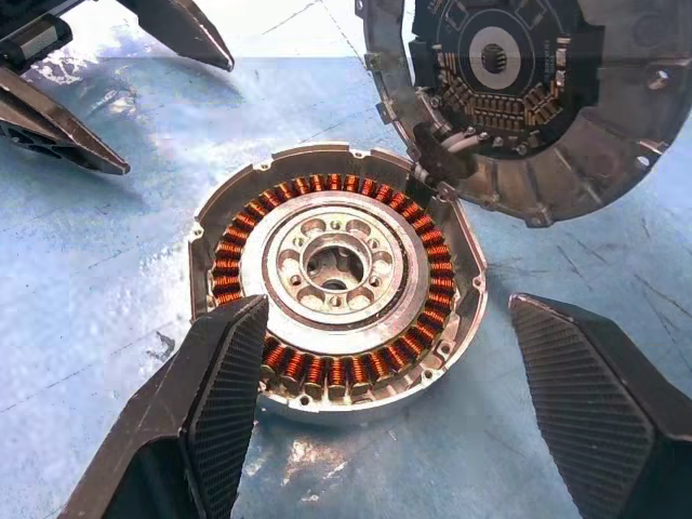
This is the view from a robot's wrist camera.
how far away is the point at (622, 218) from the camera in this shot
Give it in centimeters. 19.0 centimeters
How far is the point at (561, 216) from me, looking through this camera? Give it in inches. 4.5 inches
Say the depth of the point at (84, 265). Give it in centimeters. 15.9 centimeters
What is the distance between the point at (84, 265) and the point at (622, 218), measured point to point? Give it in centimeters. 22.5 centimeters
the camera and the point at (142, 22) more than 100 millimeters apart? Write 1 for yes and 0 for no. 1
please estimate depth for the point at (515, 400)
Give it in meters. 0.146 meters
